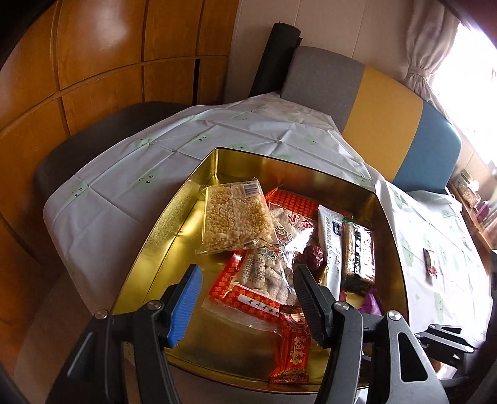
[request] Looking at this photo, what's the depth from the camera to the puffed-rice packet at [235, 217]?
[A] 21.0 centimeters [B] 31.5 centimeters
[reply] [A]
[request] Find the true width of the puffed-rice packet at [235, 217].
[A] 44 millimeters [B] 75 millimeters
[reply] [B]
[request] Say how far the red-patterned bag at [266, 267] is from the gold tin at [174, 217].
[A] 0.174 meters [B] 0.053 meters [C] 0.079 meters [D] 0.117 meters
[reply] [D]
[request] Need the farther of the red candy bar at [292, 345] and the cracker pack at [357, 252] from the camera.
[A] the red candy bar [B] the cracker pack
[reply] [B]
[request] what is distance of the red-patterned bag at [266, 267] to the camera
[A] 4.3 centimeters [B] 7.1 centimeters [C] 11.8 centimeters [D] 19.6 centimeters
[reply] [D]
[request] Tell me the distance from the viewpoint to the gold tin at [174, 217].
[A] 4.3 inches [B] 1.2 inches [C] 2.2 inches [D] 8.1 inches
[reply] [D]
